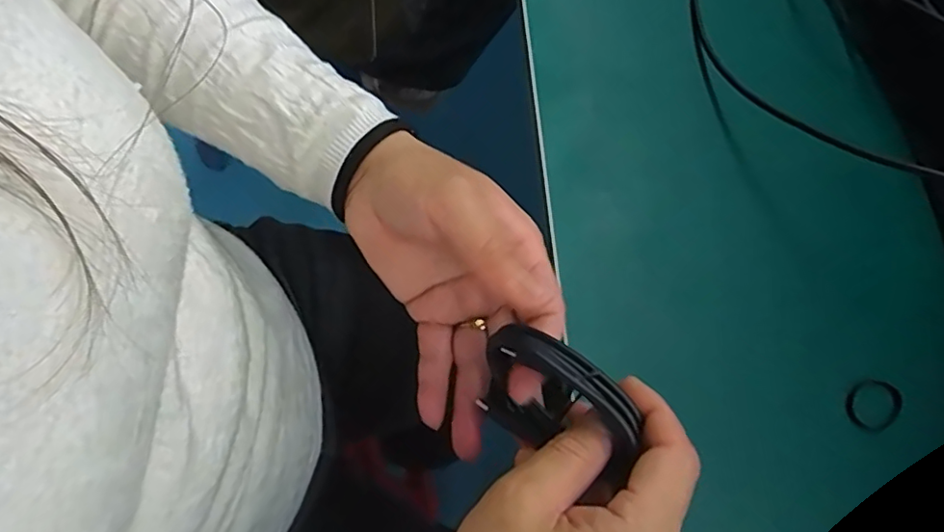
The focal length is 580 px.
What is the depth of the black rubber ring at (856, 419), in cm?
29.8
